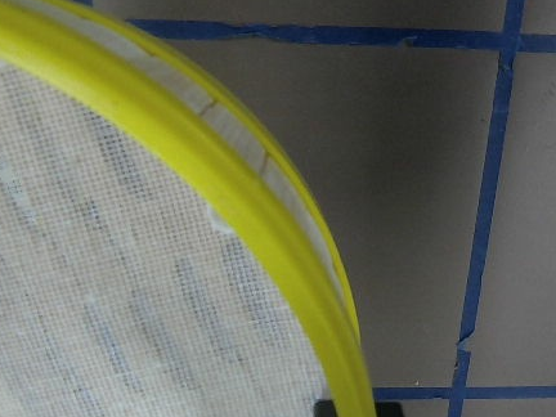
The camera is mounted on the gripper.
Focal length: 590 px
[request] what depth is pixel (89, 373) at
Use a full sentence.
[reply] The distance from the camera to pixel (89, 373) is 16.1 centimeters.
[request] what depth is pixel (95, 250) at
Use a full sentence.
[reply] The distance from the camera to pixel (95, 250) is 14.8 centimeters.
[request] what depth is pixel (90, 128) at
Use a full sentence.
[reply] The distance from the camera to pixel (90, 128) is 13.5 centimeters.
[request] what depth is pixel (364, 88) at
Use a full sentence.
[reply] The distance from the camera to pixel (364, 88) is 34.4 centimeters.
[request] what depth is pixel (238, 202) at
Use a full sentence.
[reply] The distance from the camera to pixel (238, 202) is 10.4 centimeters.
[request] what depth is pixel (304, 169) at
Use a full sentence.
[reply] The distance from the camera to pixel (304, 169) is 36.1 centimeters.
